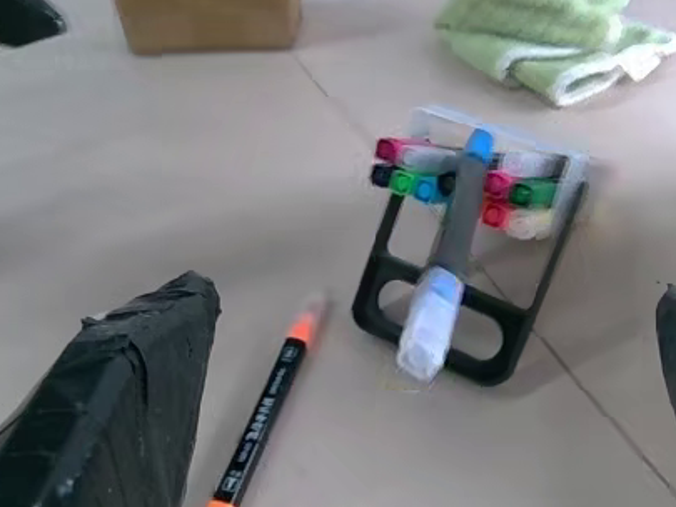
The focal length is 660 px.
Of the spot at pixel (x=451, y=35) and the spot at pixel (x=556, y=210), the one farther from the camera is the spot at pixel (x=451, y=35).
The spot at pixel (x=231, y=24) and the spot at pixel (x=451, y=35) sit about 17.6 cm from each other.
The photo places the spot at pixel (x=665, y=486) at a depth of 24.0 cm.
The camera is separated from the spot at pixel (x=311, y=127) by 45.0 cm.
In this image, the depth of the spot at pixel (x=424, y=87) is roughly 47.9 cm.
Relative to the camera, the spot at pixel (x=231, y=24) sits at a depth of 53.2 cm.
